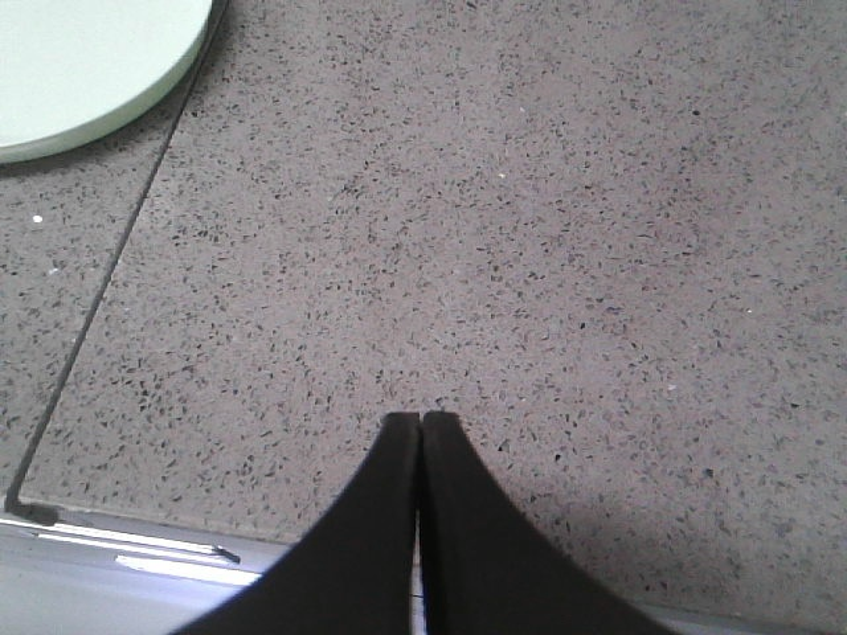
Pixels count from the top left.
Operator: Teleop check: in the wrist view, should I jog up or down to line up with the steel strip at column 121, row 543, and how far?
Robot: Down: 8.5 cm.
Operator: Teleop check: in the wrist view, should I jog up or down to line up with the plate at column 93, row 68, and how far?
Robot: Up: 6.1 cm.
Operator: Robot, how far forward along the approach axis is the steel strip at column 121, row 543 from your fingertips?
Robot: 7.6 cm.
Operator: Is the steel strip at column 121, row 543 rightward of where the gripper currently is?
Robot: No.
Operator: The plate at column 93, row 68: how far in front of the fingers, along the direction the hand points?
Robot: 22.4 cm.
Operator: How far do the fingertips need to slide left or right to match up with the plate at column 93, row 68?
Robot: Left: 14.9 cm.
